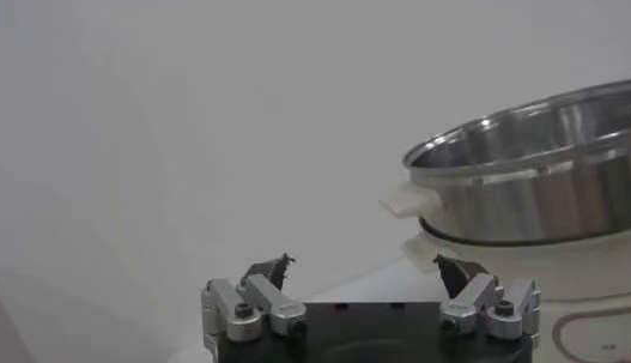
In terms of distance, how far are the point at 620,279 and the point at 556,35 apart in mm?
571

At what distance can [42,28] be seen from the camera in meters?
0.58

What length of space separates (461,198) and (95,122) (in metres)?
0.55

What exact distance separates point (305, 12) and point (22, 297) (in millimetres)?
626

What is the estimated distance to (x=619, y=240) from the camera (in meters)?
0.27

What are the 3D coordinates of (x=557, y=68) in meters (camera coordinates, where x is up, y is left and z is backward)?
(0.208, -0.447, -0.691)

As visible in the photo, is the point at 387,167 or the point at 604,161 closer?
the point at 604,161

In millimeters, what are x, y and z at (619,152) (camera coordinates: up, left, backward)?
(20, -209, -255)

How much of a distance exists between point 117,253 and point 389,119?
496 mm

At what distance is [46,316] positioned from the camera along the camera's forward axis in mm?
650

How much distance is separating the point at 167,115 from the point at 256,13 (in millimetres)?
211

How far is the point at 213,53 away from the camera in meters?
0.62

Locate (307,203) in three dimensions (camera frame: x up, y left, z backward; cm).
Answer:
(-3.7, 1.3, -68.1)

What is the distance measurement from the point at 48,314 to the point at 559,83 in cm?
95.9

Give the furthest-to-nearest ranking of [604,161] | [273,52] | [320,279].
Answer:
[320,279]
[273,52]
[604,161]

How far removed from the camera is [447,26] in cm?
65.8

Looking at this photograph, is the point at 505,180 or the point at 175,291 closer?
the point at 505,180

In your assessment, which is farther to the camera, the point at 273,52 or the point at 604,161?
the point at 273,52

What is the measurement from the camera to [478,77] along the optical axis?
679 millimetres

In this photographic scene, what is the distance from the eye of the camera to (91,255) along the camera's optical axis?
643 mm

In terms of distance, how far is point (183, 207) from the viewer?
0.65 metres

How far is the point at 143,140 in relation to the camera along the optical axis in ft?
2.05

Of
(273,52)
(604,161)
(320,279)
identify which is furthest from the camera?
(320,279)
